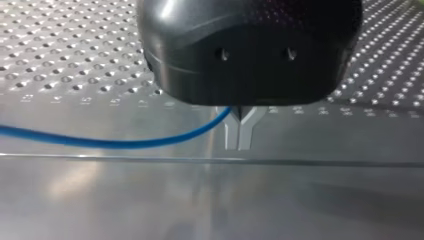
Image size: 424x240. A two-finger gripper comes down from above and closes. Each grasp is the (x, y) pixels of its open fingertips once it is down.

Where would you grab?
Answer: [[171, 146], [230, 121]]

